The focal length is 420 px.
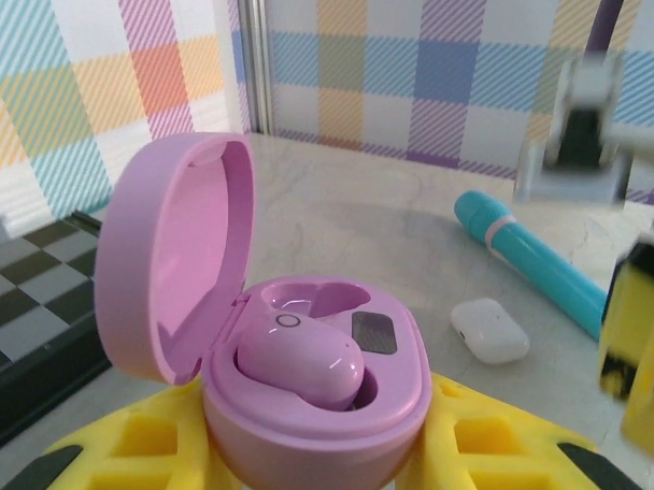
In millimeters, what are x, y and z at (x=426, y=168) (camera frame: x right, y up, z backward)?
(147, 114, -630)

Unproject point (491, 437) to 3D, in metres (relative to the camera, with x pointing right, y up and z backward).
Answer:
(0.026, -0.031, -0.069)

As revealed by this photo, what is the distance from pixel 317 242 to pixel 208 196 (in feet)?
1.22

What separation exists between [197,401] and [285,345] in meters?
0.02

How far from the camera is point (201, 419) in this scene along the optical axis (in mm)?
67

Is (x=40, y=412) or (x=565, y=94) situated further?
(x=40, y=412)

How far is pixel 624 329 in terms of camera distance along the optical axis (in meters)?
0.20

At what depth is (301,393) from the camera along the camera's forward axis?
0.203 ft

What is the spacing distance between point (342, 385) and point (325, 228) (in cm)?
42.8

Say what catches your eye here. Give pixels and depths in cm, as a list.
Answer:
- pink charging case (391, 406): 6.2 cm

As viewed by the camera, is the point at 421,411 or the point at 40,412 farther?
the point at 40,412

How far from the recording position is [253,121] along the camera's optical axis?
0.82 meters

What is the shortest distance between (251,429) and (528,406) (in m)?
0.29

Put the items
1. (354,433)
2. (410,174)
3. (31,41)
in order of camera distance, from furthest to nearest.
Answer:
1. (410,174)
2. (31,41)
3. (354,433)

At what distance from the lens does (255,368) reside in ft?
0.21

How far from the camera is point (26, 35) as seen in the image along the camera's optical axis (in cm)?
43.9

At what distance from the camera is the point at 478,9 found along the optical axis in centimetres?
58.2

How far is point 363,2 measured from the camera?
2.124 feet
